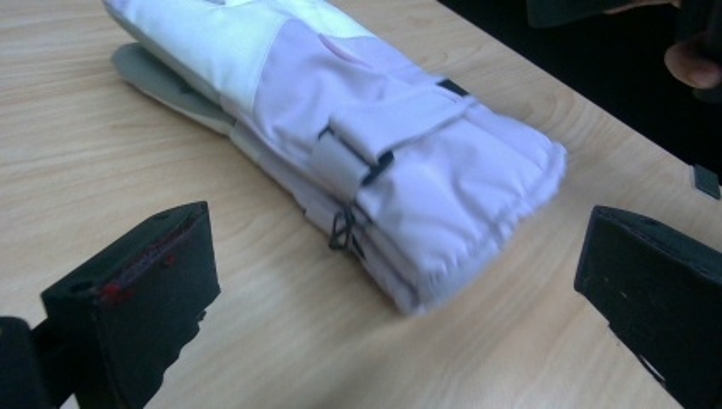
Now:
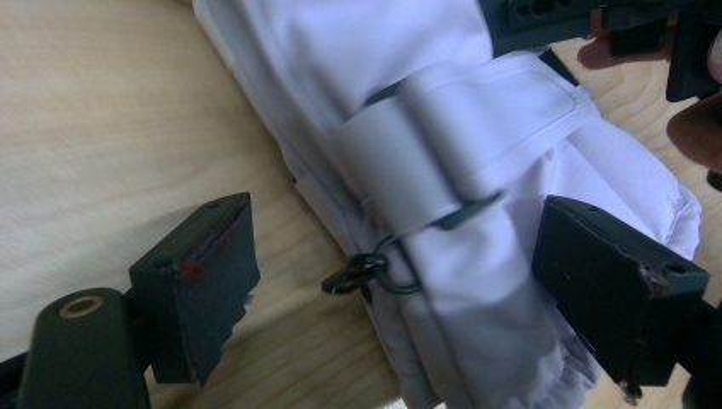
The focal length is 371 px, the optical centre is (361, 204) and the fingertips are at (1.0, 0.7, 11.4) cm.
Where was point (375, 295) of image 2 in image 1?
[366, 253]
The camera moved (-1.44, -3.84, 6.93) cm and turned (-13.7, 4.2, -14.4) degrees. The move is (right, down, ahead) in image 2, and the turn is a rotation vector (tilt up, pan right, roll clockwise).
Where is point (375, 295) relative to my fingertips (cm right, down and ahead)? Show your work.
Match in image 1: (366, 253)
Lens distortion: small
With the camera's turn undone = (366, 253) rotated by (13.7, -4.2, 14.4) degrees = (338, 161)
Shift in y = 161 - 295 = -134 px
Pixels from centre = 161 - 204 = -43 px
Depth = (focal length × move down - pixels from centre × move ahead) / shift = (371 × (-3.84) - (-43) × 6.93) / (-134) = (-1424.64 - (-297.99)) / (-134) = -1126.65 / (-134) = 8.4 cm
Right of the camera = (x - centre x) × depth / focal length = (375 - 361) × 8.4 / 371 = 0.3 cm
Down from the camera = (y - centre y) × depth / focal length = (295 - 204) × 8.4 / 371 = 2.1 cm
From the fingertips = (right, down, depth) - fingertips = (0.3, 2.1, 8.4) - (1.0, 0.7, 11.4) = (-0.7, 1.4, -3.0) cm
Between the fingers? maybe
